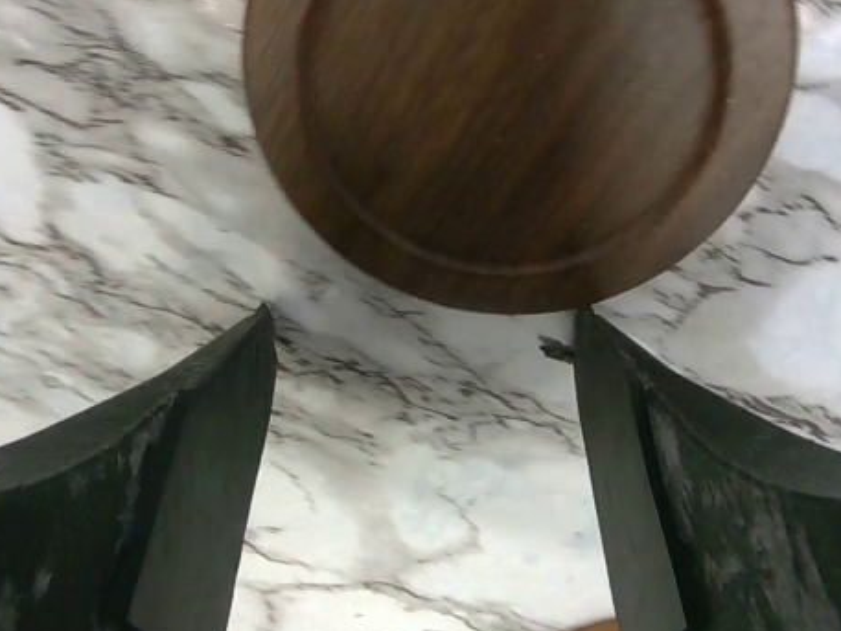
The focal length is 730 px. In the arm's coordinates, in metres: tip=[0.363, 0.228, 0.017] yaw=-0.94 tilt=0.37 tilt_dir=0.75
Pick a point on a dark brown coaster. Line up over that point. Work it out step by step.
Dark brown coaster: at (518, 45)
Where the gripper would land: (423, 322)
Gap right in the picture ≈ 0.018 m
Gap up in the picture ≈ 0.060 m
Picture right, in the arm's axes = (cos(yaw), sin(yaw)) = (cos(-0.94), sin(-0.94)) = (0.590, -0.808)
Picture up, in the arm's axes = (-sin(yaw), cos(yaw)) = (0.808, 0.590)
Move = gap right × picture right + gap up × picture up = 0.018 × (0.590, -0.808) + 0.060 × (0.808, 0.590) = (0.059, 0.021) m
Target = tip + move = (0.363, 0.228) + (0.059, 0.021) = (0.422, 0.249) m
Distance to move = √(0.059² + 0.021²) = 0.063 m
Already lined up (within 0.02 m)? 0.063 ≥ 0.02, so no
